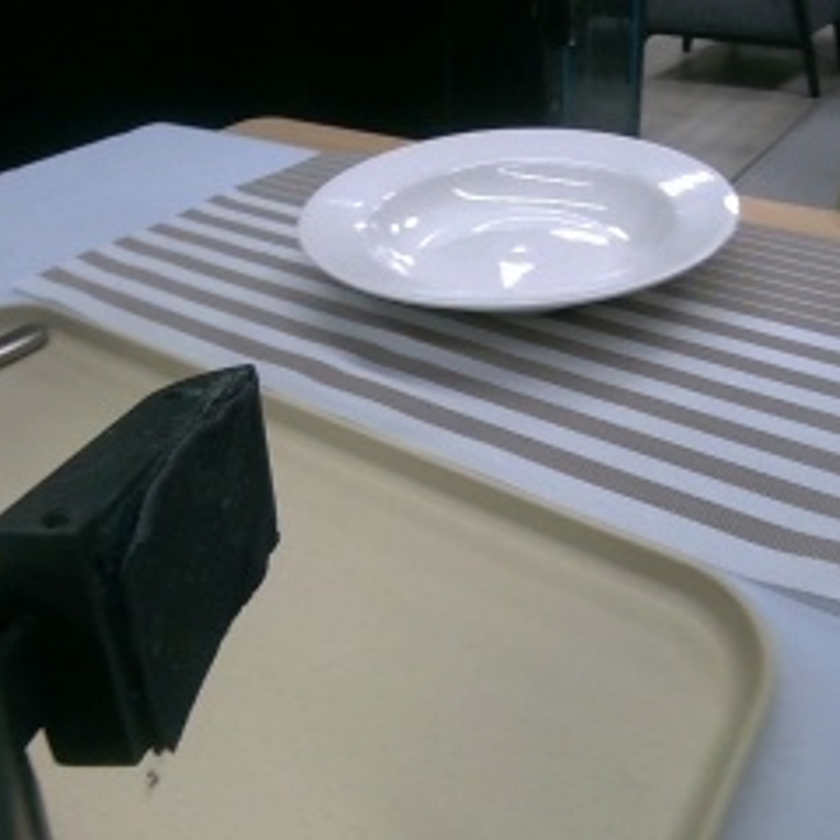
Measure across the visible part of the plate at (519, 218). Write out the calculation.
True size ≈ 20.6 cm
Opposite edges: (302, 220), (736, 220)
Size in the image = 736 − 302 = 434 px
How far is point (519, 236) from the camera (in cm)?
41.1
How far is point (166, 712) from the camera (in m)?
0.072
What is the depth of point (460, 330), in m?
0.348
